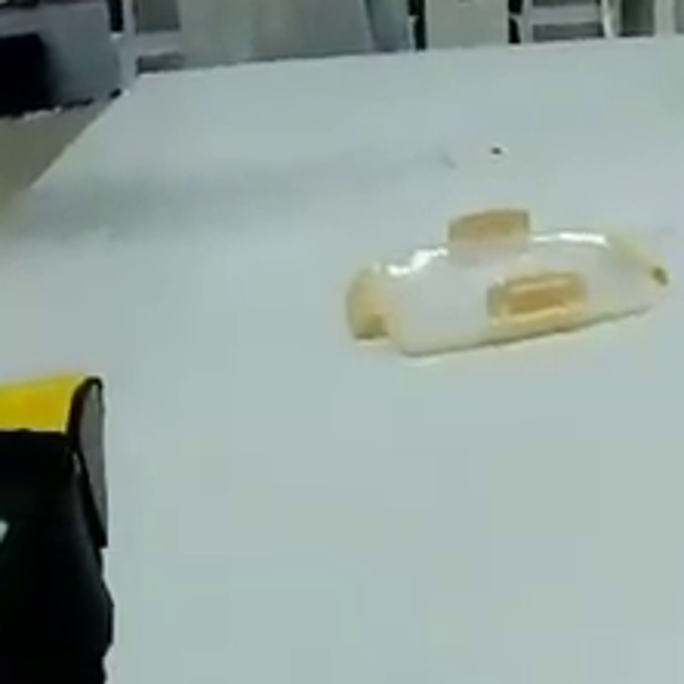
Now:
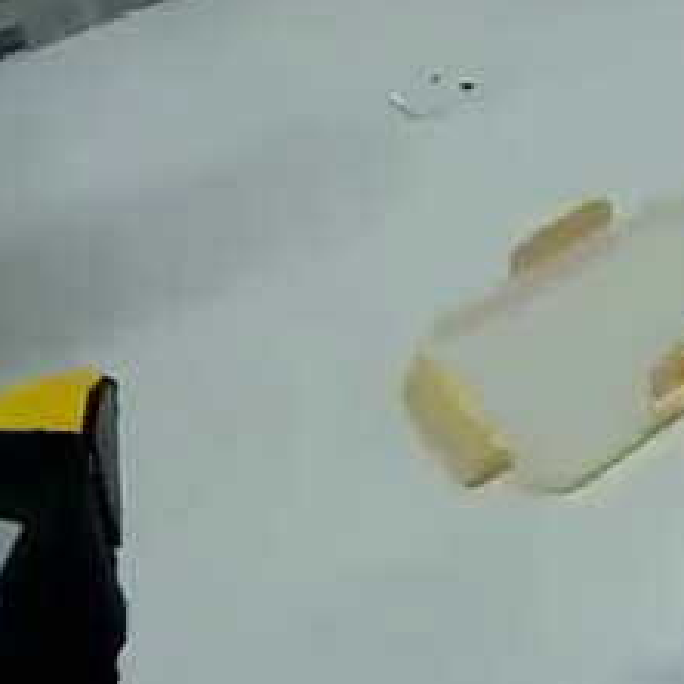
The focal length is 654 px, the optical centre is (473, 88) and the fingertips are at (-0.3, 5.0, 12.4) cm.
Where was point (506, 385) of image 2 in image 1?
[410, 296]
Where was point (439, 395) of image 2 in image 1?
[360, 289]
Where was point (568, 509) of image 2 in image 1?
[416, 367]
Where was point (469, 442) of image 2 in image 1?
[361, 312]
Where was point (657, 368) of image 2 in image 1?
[492, 290]
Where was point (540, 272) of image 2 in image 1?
[467, 244]
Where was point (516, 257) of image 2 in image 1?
[452, 229]
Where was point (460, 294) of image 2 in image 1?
[414, 251]
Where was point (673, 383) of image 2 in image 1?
[506, 309]
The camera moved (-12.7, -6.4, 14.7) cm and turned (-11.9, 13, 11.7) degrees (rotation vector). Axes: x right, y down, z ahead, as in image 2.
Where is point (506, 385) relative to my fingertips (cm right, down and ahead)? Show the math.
In image 1: (410, 296)
Lens distortion: large, but it mostly cancels out here
Without the rotation = (410, 296) rotated by (11.9, -13, -11.7) degrees = (292, 183)
Parallax in x = 292 - 506 = -214 px
Pixels from centre = 292 - 473 = -181 px
Depth = (focal length * move right - pixels from centre * move ahead) / parallax = (654 * (-12.7) - (-181) * 14.7) / (-214) = (-8305.8 - (-2660.7)) / (-214) = -5645.1 / (-214) = 26.4 cm
Right of the camera: about 1.5 cm
Down from the camera: about 13.0 cm
From the fingertips = (right, down, depth) - fingertips = (1.5, 13.0, 26.4) - (-0.3, 5.0, 12.4) = (1.8, 8.0, 14.0) cm
If I closed now, would that point be between the fingertips? no
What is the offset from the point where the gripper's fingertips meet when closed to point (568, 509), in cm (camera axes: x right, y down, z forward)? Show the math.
In image 1: (416, 367)
Lens distortion: too large to triangulate
Depth: about 20.9 cm
Right of the camera: about 3.6 cm
Down from the camera: about 16.0 cm
From the fingertips = (right, down, depth) - fingertips = (3.6, 16.0, 20.9) - (-0.3, 5.0, 12.4) = (3.9, 11.0, 8.5) cm
If I closed now, would that point be between the fingertips? no
